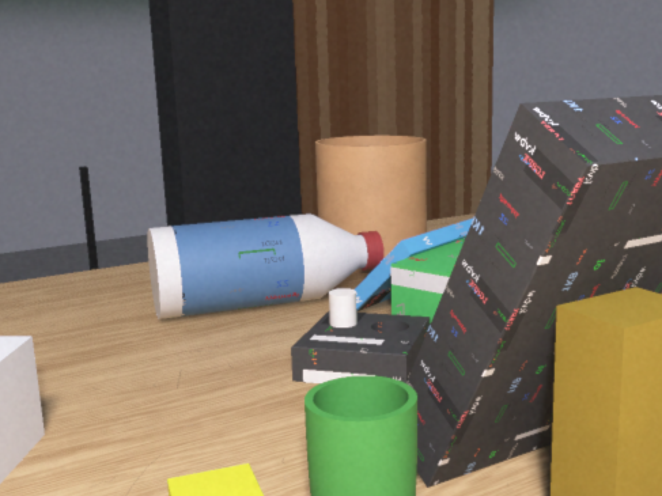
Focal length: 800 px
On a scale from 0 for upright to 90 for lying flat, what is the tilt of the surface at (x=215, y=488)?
90 degrees

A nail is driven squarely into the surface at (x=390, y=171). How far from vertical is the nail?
90 degrees

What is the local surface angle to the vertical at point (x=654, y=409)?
0 degrees

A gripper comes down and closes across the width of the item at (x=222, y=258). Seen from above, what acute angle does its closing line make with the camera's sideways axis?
72 degrees

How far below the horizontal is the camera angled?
13 degrees

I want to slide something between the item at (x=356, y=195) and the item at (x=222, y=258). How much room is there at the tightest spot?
4 cm

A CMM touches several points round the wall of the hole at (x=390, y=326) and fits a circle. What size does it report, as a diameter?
2 cm

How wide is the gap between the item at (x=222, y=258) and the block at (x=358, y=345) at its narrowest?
7 cm

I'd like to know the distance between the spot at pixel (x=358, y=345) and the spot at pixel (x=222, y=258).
15 cm

